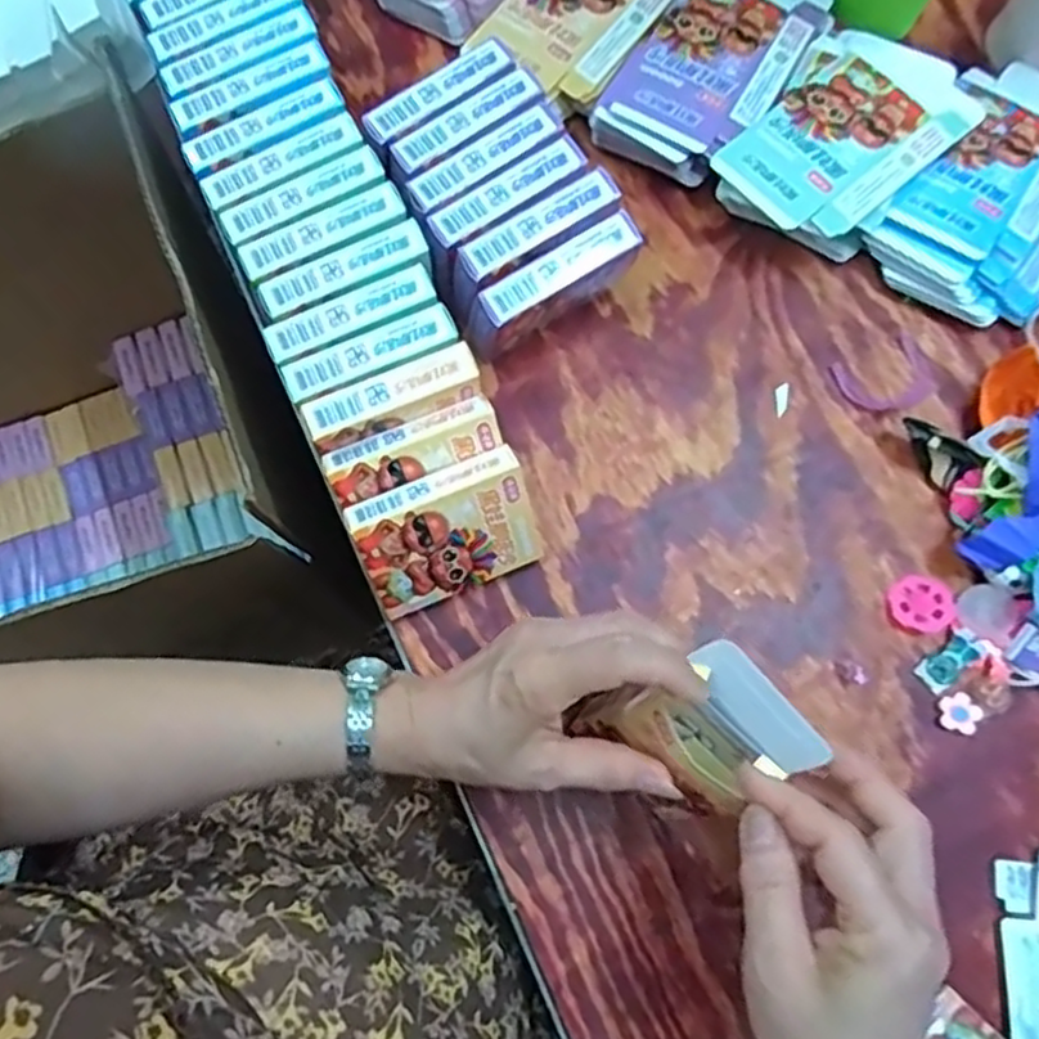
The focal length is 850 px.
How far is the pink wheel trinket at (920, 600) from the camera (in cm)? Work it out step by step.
Endpoints: (885, 604), (955, 604)
True size ≈ 3.8 cm
Size in pixels = 955 - 885 = 70 px
Distance = focal length * true size / size in pixels = 850 * 3.8 / 70 = 46.1 cm
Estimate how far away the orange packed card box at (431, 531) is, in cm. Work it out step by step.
Endpoints: (362, 566), (530, 498)
True size ≈ 9.6 cm
Size in pixels = sqrt((530 - 362)^2 + (566 - 498)^2) = 181 px
Distance = focal length * true size / size in pixels = 850 * 9.6 / 181 = 45.1 cm
